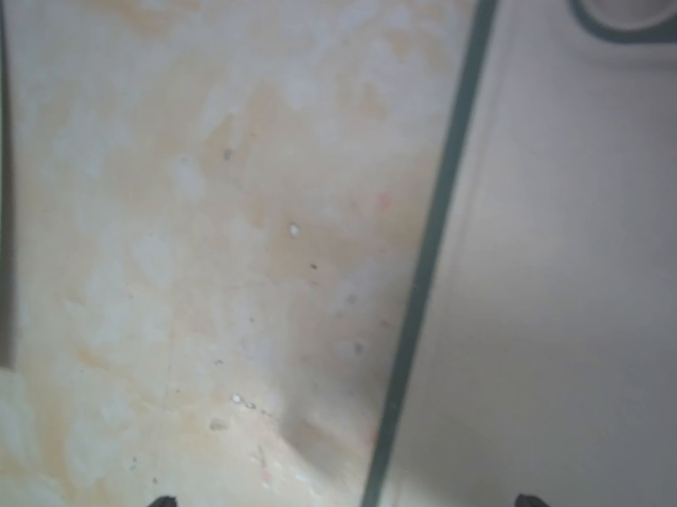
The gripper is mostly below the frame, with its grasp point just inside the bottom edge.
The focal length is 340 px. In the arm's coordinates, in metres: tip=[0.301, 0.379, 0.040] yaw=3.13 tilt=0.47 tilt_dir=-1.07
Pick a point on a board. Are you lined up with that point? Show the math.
Board: pixel (630, 304)
Where the gripper would land: (368, 457)
Offset right in the image ≈ 0.075 m
Offset up in the image ≈ 0.050 m
Image right, in the arm's axes = (cos(yaw), sin(yaw)) = (cos(3.13), sin(3.13)) = (-1.000, 0.012)
Image up, in the arm's axes = (-sin(yaw), cos(yaw)) = (-0.012, -1.000)
Move = offset right × image right + offset up × image up = 0.075 × (-1.000, 0.012) + 0.050 × (-0.012, -1.000) = (-0.076, -0.049) m
Target = tip + move = (0.301, 0.379) + (-0.076, -0.049) = (0.225, 0.330) m
Length of the move = √((-0.076)² + (-0.049)²) = 0.090 m
Lined up (within 0.02 m)? 0.090 ≥ 0.02, so no
